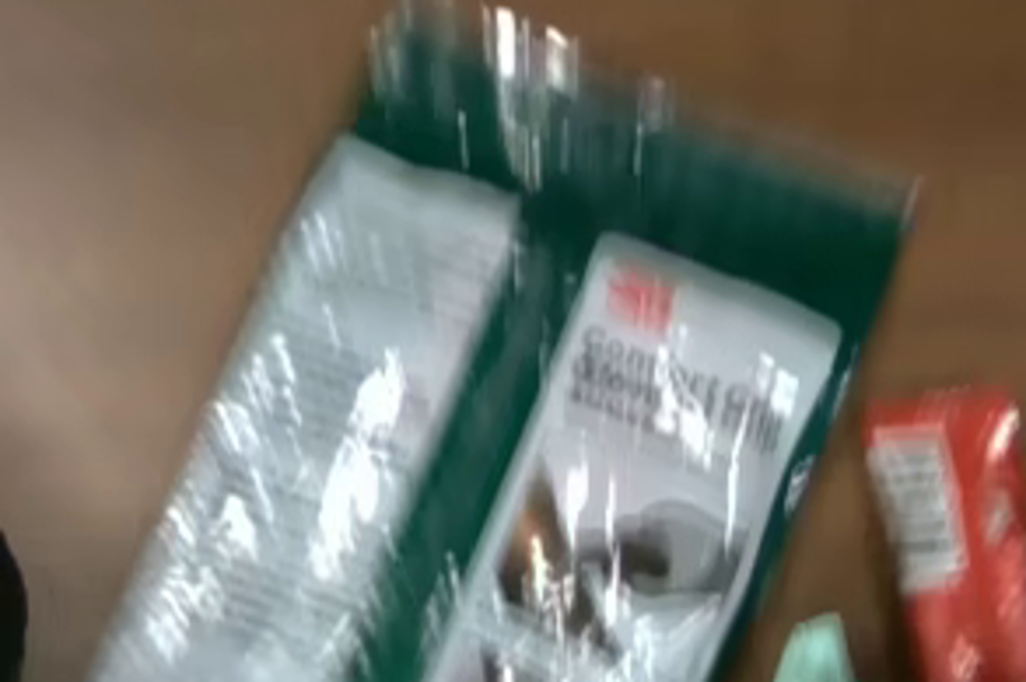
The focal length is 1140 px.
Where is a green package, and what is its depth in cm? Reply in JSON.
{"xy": [467, 543], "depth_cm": 26.3}
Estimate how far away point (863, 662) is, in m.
0.256
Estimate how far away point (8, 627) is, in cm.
9.2
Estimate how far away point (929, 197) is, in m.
0.282
